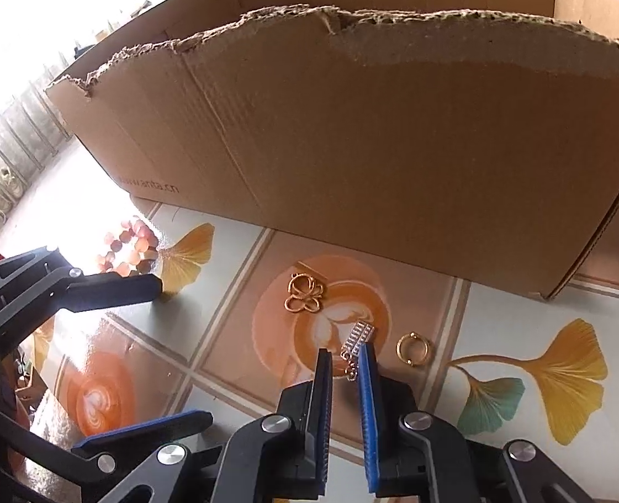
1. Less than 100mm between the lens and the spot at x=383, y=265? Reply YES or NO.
NO.
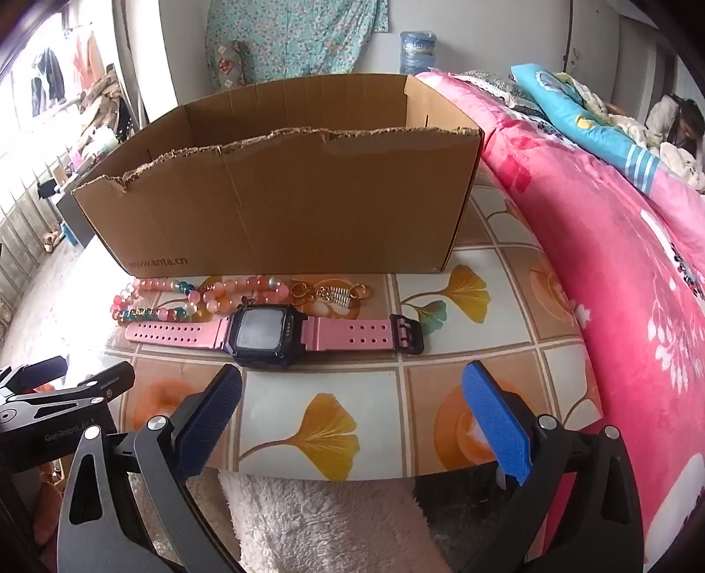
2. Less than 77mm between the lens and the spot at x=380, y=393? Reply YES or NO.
NO.
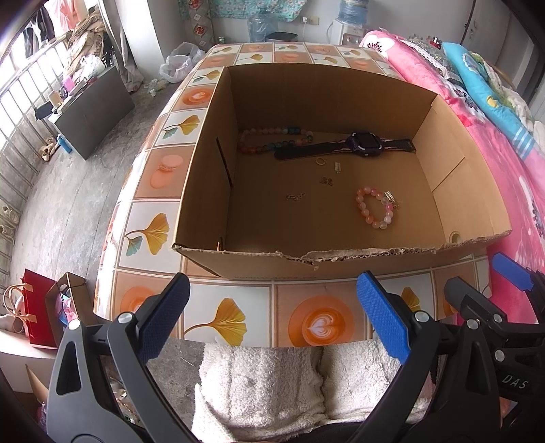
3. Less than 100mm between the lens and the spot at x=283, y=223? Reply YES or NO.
NO.
